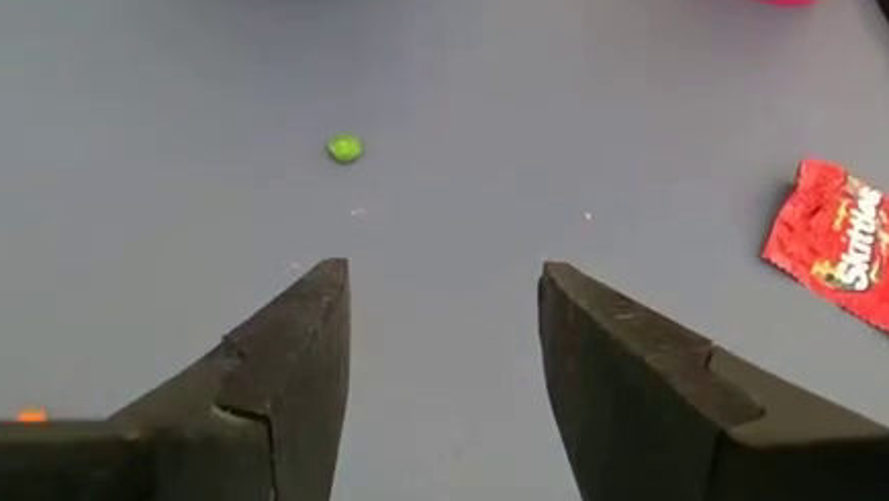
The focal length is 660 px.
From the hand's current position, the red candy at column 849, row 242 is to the right.
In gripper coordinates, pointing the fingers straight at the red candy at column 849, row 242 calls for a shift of 215 millimeters right and 90 millimeters down.
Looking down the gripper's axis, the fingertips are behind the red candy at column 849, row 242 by 193 millimeters.
